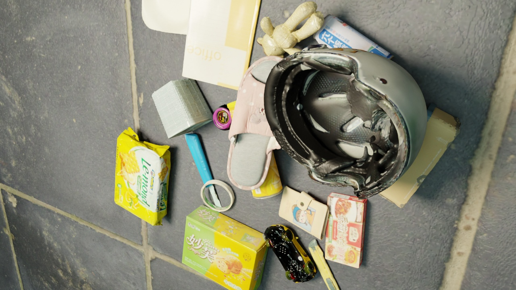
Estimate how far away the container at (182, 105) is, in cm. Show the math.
Endpoints: (172, 80), (192, 131)
Real size: about 12.6 cm
Apparent size = sqrt((192 - 172)^2 + (131 - 80)^2) = 55 px
Focal length: about 370 px
Distance from the camera = focal length * real size / apparent size = 370 * 12.6 / 55 = 84.8 cm
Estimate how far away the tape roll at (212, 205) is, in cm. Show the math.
Endpoints: (200, 196), (235, 196)
Real size: about 8.5 cm
Apparent size = 235 - 200 = 35 px
Distance from the camera = focal length * real size / apparent size = 370 * 8.5 / 35 = 89.9 cm
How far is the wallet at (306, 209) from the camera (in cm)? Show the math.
Endpoints: (281, 197), (326, 224)
Real size: about 11.2 cm
Apparent size = sqrt((326 - 281)^2 + (224 - 197)^2) = 52 px
Distance from the camera = focal length * real size / apparent size = 370 * 11.2 / 52 = 79.7 cm
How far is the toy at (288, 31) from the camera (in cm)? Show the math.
Endpoints: (257, 41), (323, 17)
Real size: about 12.7 cm
Apparent size = sqrt((323 - 257)^2 + (41 - 17)^2) = 70 px
Distance from the camera = focal length * real size / apparent size = 370 * 12.7 / 70 = 67.1 cm
